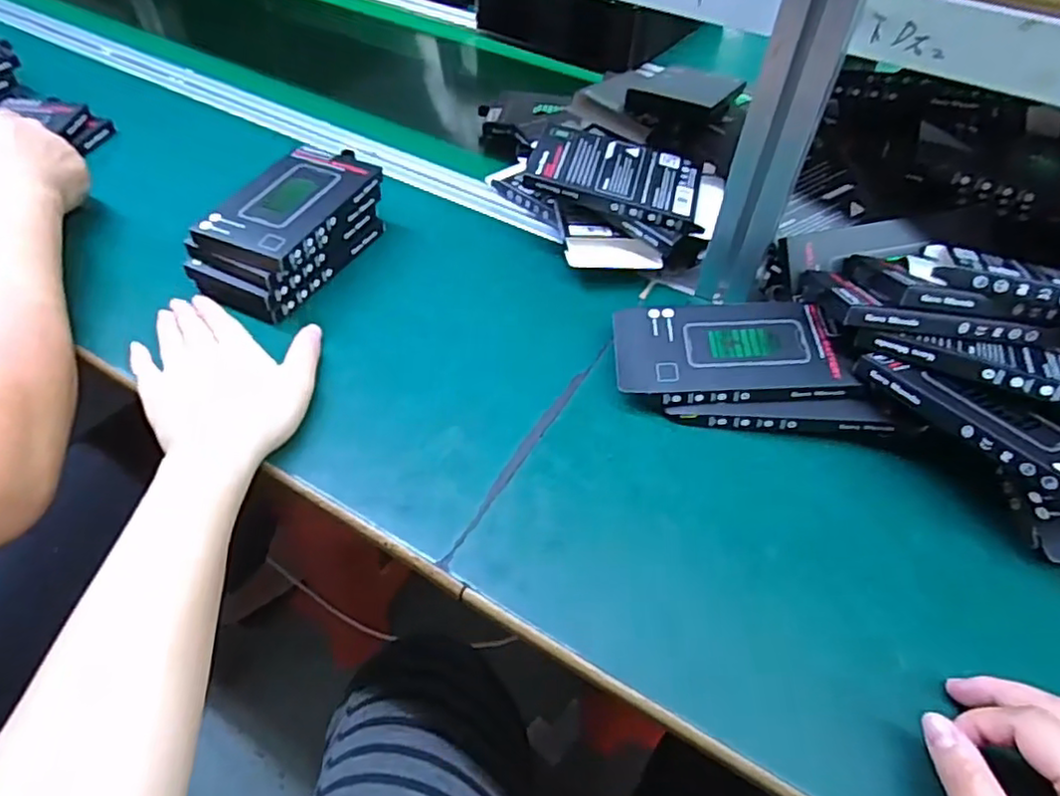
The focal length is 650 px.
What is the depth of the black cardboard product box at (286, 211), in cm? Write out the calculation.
Edge pixels: (191, 235), (380, 168)
Real span ≈ 15.4 cm
Span in pixels = √((380 - 191)² + (235 - 168)²) = 201 px
Distance = focal length · real span / span in pixels = 650 · 15.4 / 201 = 49.8 cm
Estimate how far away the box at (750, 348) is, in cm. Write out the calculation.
Edge pixels: (614, 370), (842, 359)
Real span ≈ 15.6 cm
Span in pixels = √((842 - 614)² + (370 - 359)²) = 228 px
Distance = focal length · real span / span in pixels = 650 · 15.6 / 228 = 44.5 cm
